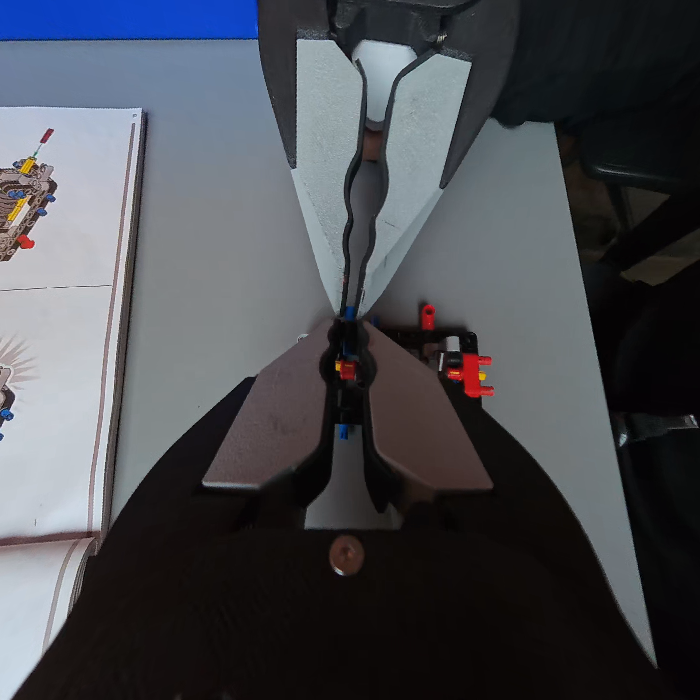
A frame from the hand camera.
What's the straight distance from the surface at 631,448 over to the surface at 468,222 (cm)? Just the number.
18.5
Please determine whether the surface at 81,563 is closer to the camera than the surface at 631,448.
Yep.
How much further from the lens than the surface at 530,235 is the surface at 599,300 (cm)? Just the number.
10.7
dist the surface at 376,599 to the surface at 81,563 (cm)? Just the number.
16.1
Depth estimate for the surface at 468,222, please. Report lengths in cm. Just the number.
20.5
Guess how far the surface at 458,496 is from the lens. Report lengths in cm. Just the number.
6.3
